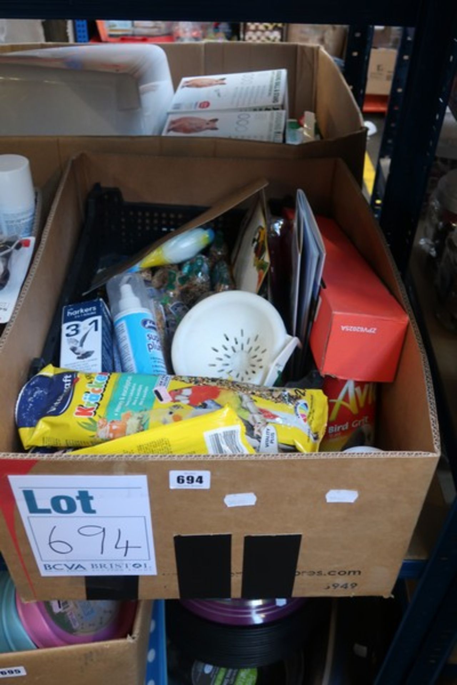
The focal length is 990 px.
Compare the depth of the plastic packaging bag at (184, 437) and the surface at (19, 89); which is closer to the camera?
The plastic packaging bag at (184, 437).
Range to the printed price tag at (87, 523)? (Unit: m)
0.987 m.
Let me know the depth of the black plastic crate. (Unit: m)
1.406 m.
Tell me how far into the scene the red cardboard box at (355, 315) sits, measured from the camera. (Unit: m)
1.068 m.
